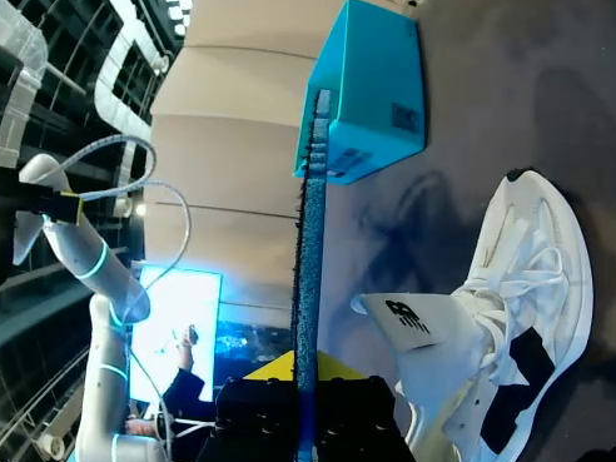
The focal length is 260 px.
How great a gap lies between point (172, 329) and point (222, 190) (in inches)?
41.79

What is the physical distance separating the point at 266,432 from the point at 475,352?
0.11 m

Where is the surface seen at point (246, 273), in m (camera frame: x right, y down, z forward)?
(-0.482, 0.326, 1.989)

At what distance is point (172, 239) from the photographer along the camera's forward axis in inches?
72.50

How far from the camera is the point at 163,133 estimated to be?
1595 millimetres

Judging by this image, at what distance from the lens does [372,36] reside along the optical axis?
0.34 metres

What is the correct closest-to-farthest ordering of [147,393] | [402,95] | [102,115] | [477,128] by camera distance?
1. [477,128]
2. [402,95]
3. [147,393]
4. [102,115]

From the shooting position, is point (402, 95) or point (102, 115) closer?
point (402, 95)

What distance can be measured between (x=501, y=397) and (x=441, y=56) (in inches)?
17.16

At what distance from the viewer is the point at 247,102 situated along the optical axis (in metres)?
1.68

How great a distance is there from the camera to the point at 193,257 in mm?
1894

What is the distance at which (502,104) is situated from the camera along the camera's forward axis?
20.6 cm

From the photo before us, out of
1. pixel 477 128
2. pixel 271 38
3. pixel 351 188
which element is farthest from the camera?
pixel 271 38

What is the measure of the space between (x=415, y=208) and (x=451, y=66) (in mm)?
230

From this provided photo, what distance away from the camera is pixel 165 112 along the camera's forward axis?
5.013 ft

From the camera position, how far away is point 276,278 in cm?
203.9

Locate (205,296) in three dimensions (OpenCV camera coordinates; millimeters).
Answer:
(-736, 458, 1755)

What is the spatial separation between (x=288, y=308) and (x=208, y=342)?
2.385ft

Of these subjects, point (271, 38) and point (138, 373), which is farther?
point (271, 38)

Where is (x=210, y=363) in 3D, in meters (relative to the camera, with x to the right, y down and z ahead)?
(-0.684, 0.915, 1.585)

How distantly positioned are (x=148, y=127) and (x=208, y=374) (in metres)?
6.18

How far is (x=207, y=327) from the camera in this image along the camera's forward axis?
1.68 meters

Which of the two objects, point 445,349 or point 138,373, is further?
point 138,373
